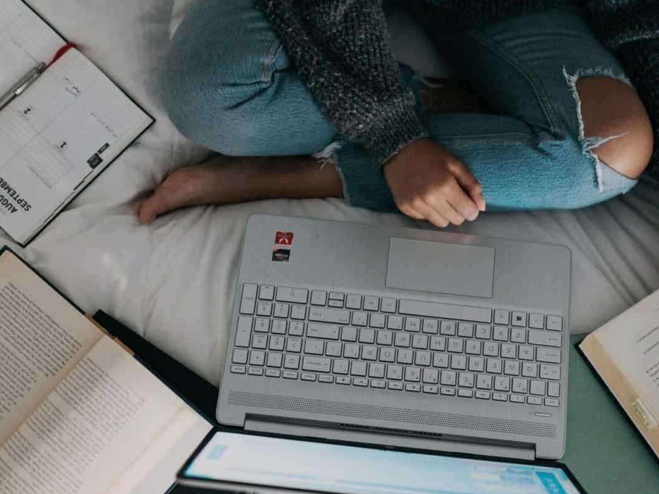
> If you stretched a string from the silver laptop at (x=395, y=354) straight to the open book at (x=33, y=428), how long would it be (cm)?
39.0 cm
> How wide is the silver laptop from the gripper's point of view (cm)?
35.4 cm
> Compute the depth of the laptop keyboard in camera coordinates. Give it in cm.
93.1 cm
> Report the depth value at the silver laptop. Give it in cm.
92.9 cm
